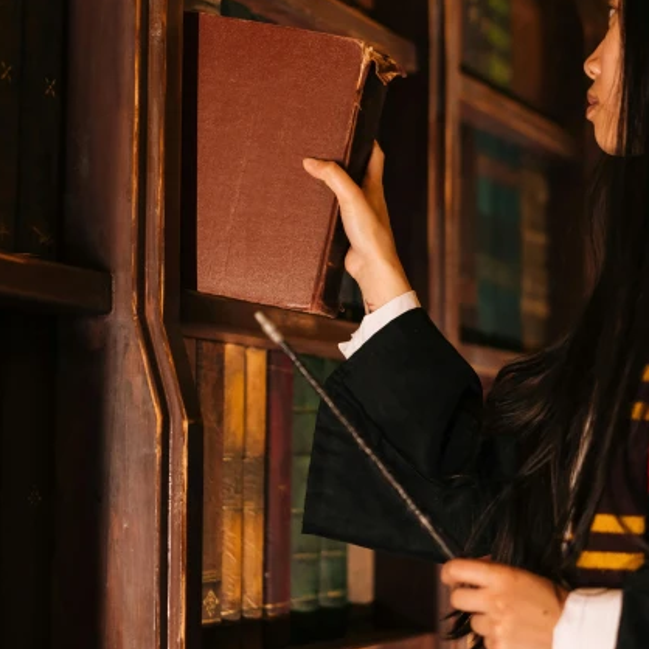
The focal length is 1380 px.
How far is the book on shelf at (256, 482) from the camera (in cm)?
144.5
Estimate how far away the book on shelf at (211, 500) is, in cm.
137.1
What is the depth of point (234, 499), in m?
1.409
